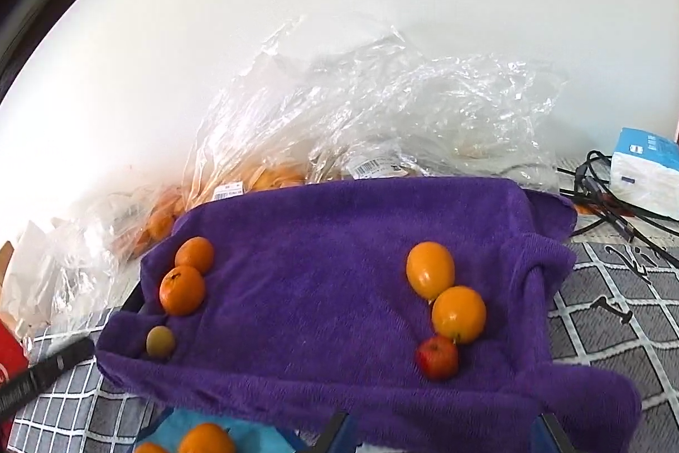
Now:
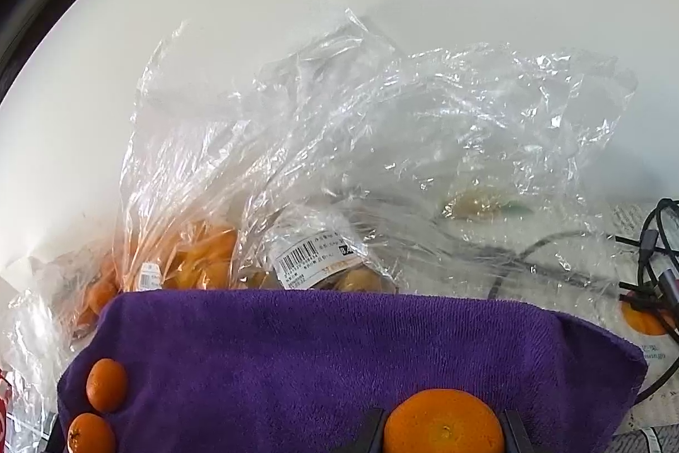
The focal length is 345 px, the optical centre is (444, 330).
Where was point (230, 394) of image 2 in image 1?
[319, 243]
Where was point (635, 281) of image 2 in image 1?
[572, 190]
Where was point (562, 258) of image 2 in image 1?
[524, 174]
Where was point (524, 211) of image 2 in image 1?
[500, 152]
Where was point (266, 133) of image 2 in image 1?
[332, 100]
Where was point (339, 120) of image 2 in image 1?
[390, 94]
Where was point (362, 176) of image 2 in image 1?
[402, 128]
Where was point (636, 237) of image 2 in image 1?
[573, 170]
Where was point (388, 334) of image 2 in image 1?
[432, 197]
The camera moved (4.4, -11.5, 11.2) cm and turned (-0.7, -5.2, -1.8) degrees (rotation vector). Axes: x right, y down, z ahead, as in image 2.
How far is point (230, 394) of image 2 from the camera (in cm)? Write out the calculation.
Same point in image 1: (319, 243)
Lens distortion: too large to triangulate
Depth by eye: about 16.6 cm
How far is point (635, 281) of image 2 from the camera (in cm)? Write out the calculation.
Same point in image 1: (572, 190)
Lens distortion: too large to triangulate
Depth by eye: about 20.2 cm
